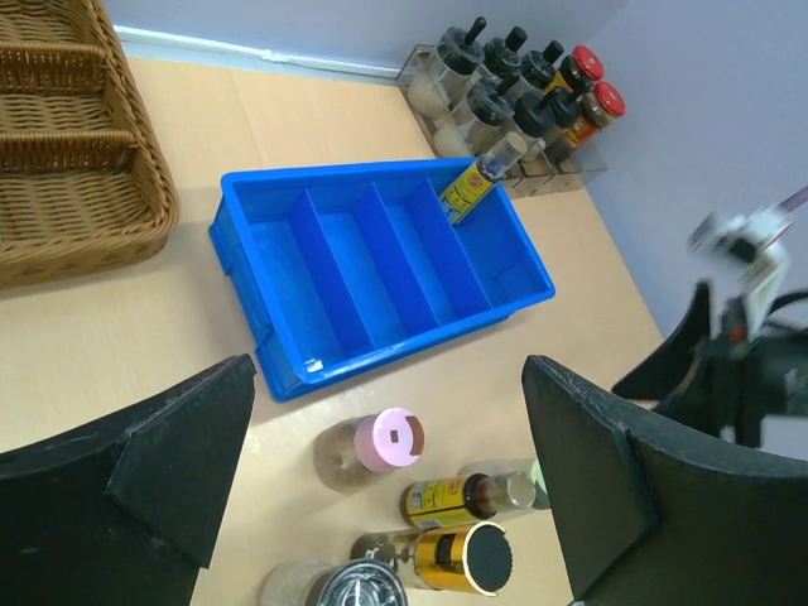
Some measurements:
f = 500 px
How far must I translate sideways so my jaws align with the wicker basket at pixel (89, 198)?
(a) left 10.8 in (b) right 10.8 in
a
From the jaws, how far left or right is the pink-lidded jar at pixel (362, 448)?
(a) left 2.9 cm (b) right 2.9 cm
a
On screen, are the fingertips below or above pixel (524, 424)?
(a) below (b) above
b
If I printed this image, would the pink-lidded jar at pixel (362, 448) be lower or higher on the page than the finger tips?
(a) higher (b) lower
b
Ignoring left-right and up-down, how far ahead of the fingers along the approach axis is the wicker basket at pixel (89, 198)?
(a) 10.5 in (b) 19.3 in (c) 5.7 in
a
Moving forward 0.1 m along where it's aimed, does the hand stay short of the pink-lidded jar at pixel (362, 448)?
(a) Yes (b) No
b
